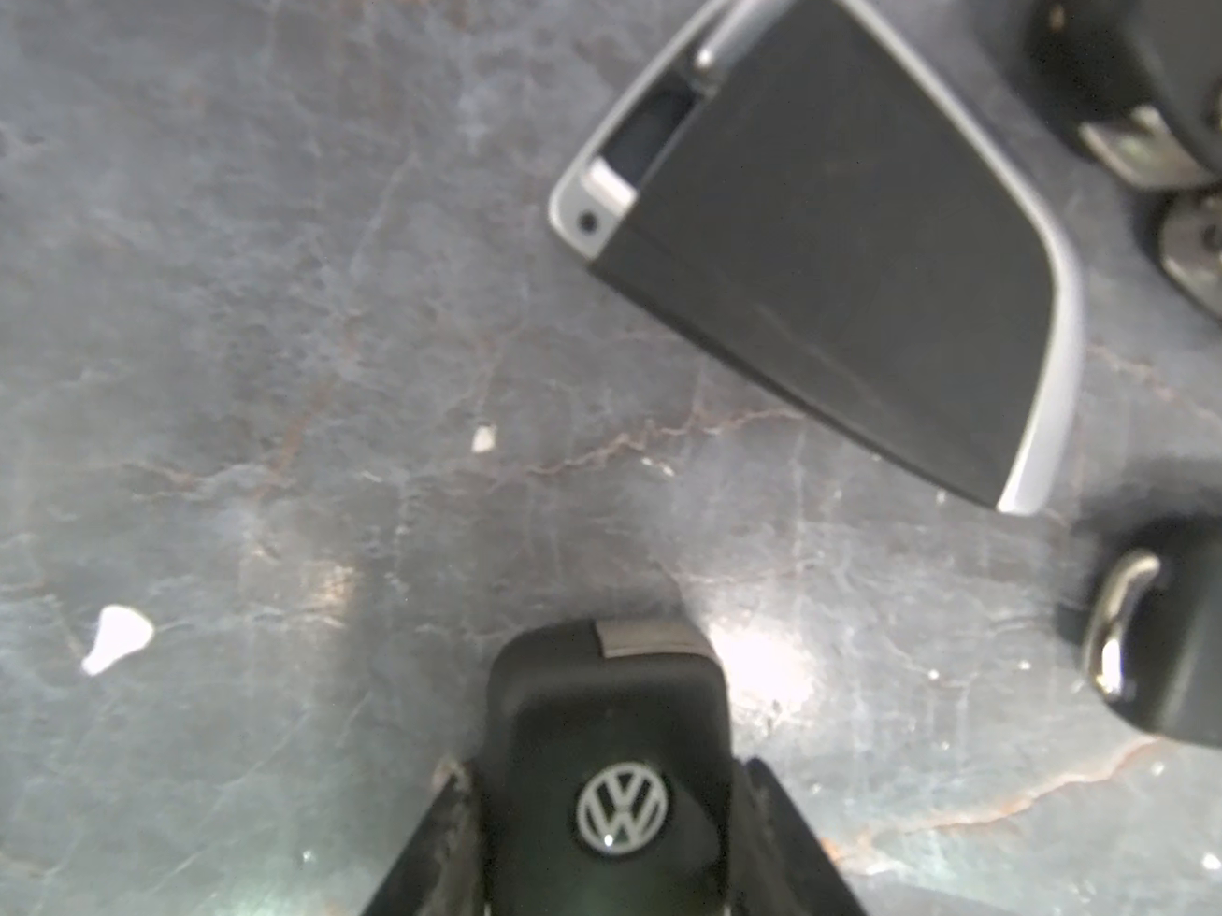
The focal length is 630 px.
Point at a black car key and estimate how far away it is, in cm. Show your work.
Pixel: (602, 765)
Edge pixels: (483, 802), (728, 802)
Apparent size = 728 - 483 = 245 px
Real size ≈ 3.2 cm
Distance from the camera = focal length · real size / apparent size = 630 · 3.2 / 245 = 8.2 cm
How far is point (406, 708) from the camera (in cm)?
9.3
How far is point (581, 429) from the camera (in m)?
0.09
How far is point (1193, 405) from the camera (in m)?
0.10
